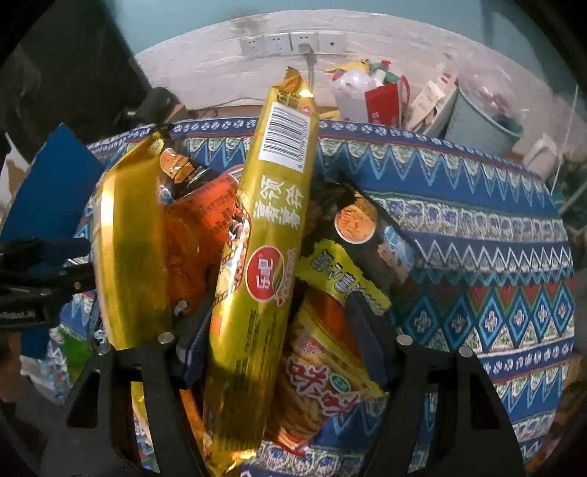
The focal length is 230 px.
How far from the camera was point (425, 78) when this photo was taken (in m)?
0.465

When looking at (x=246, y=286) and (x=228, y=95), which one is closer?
(x=246, y=286)

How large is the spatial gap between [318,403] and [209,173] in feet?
0.641

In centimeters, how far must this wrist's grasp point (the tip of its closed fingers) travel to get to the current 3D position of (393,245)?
7.5

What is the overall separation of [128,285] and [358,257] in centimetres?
12.2

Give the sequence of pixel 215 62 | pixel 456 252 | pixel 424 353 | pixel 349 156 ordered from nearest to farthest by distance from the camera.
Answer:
pixel 424 353, pixel 456 252, pixel 349 156, pixel 215 62

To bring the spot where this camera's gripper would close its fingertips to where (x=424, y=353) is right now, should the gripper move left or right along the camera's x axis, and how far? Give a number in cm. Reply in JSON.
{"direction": "right", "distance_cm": 5.0}

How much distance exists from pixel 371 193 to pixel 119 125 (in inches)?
39.38

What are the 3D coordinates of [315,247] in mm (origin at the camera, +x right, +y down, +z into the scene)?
(18, 6, 129)

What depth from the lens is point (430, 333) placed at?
0.132 meters

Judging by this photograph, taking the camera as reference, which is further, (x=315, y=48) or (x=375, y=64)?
(x=315, y=48)

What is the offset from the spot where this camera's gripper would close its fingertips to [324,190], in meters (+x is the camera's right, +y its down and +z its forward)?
(0.024, -0.065, 0.008)

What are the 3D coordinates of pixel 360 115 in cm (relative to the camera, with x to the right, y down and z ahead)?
(19.4, -30.9, 48.8)

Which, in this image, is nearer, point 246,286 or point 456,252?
point 246,286

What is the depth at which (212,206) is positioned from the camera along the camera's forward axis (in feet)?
0.403

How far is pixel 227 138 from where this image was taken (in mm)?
214

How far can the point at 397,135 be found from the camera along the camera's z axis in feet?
0.575

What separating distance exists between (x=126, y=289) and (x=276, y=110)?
0.357ft

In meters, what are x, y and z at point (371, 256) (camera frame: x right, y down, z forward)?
(0.052, 0.011, 0.127)

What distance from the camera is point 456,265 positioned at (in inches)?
5.67

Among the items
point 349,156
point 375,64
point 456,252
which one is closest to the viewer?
point 456,252

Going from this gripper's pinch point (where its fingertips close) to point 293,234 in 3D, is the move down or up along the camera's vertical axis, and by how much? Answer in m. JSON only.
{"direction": "up", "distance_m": 0.038}

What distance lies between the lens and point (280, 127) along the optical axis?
0.312 ft

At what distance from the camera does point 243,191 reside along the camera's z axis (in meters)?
0.088

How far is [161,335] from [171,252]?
0.162 feet

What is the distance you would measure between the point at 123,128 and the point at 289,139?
99.9 centimetres

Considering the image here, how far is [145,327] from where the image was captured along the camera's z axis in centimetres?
8.6
